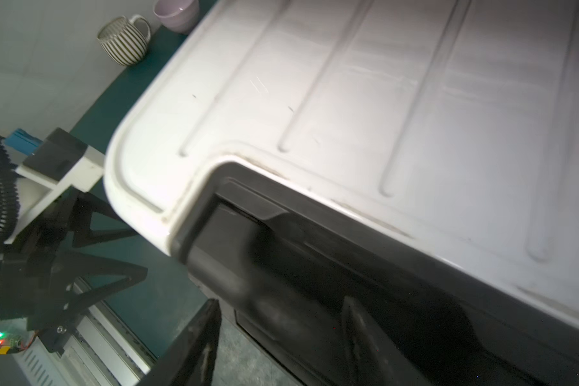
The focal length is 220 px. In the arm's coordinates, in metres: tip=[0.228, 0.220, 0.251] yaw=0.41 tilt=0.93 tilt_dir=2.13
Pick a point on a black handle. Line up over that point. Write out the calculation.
Black handle: at (225, 234)
Where the gripper would land: (272, 315)
Error right in the image ≈ -0.025 m
Error up in the image ≈ 0.035 m
Image right, in the arm's axes = (cos(yaw), sin(yaw)) = (cos(0.41), sin(0.41)) = (0.917, 0.399)
Image up, in the arm's axes = (-sin(yaw), cos(yaw)) = (-0.399, 0.917)
Move = error right × image right + error up × image up = -0.025 × (0.917, 0.399) + 0.035 × (-0.399, 0.917) = (-0.037, 0.022) m
New position = tip + move = (0.228, 0.220) + (-0.037, 0.022) = (0.191, 0.242) m
Distance to move = √((-0.037)² + 0.022²) = 0.043 m
Already lined up (within 0.02 m)? 0.043 ≥ 0.02, so no
